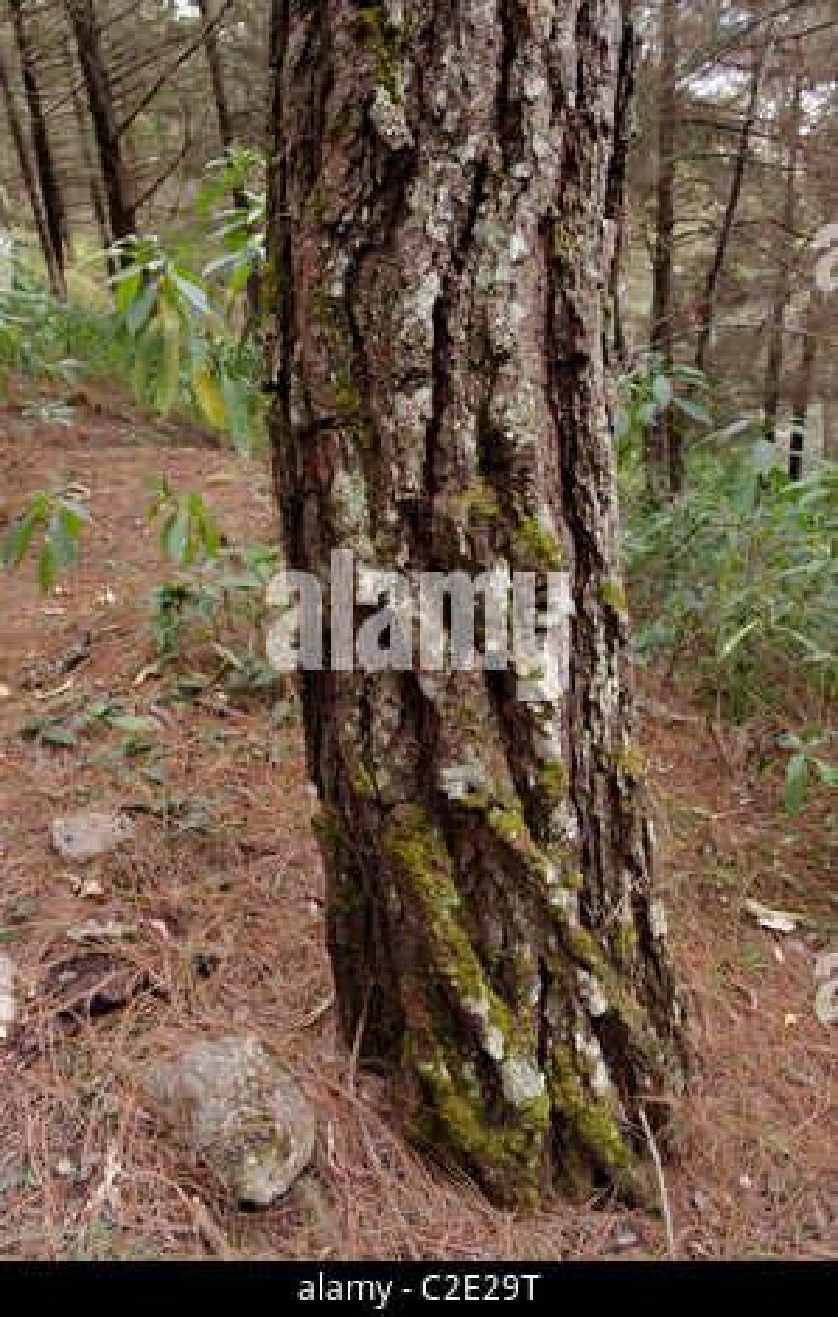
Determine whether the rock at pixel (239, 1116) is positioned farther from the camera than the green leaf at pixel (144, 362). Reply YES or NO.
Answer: NO
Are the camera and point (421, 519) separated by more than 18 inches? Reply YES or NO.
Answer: YES
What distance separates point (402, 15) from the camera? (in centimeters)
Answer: roughly 89.5 centimeters
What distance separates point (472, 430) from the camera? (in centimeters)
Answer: roughly 97.4 centimeters
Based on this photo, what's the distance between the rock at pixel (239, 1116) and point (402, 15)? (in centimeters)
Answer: roughly 125.4 centimeters
